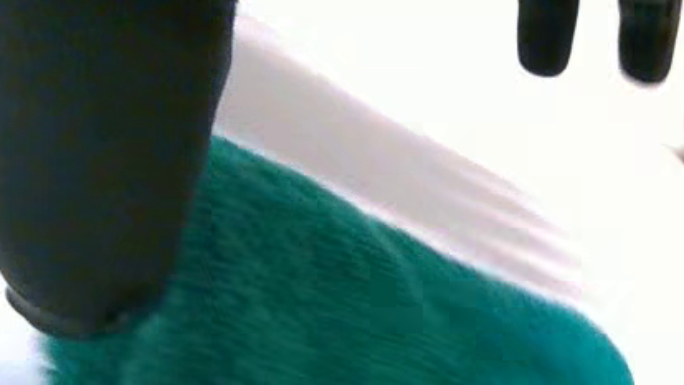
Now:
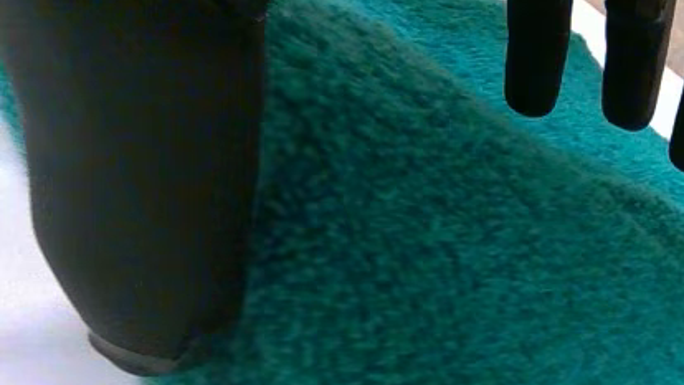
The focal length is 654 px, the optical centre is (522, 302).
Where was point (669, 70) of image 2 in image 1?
out of view
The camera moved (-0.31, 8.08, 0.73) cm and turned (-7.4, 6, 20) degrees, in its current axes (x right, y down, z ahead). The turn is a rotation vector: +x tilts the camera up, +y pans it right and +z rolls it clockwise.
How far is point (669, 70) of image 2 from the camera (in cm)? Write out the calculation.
In image 1: out of view, so can't triangulate
Estimated depth: about 73.8 cm
